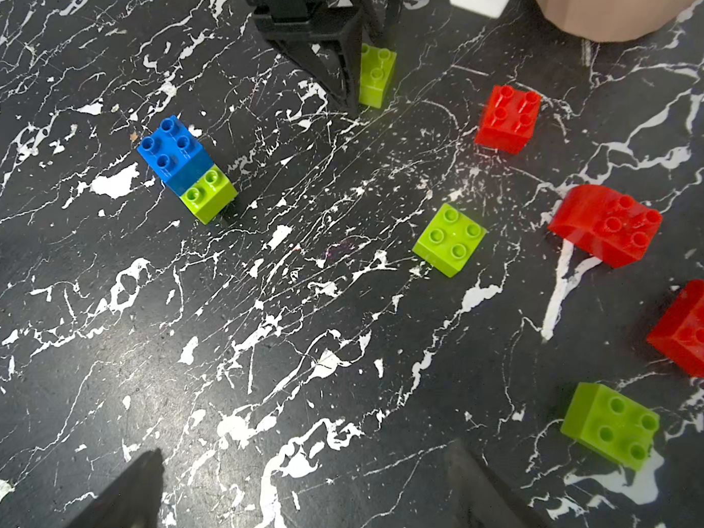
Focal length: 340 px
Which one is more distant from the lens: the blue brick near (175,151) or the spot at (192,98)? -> The spot at (192,98) sits farther back.
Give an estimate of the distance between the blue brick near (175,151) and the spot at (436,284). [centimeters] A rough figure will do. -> Close to 19 centimeters.
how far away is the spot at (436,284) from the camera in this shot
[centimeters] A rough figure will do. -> Its depth is about 24 centimeters.
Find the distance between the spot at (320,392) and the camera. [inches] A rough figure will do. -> Close to 9 inches.
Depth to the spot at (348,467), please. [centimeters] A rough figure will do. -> Somewhere near 21 centimeters.
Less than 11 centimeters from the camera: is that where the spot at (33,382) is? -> No.
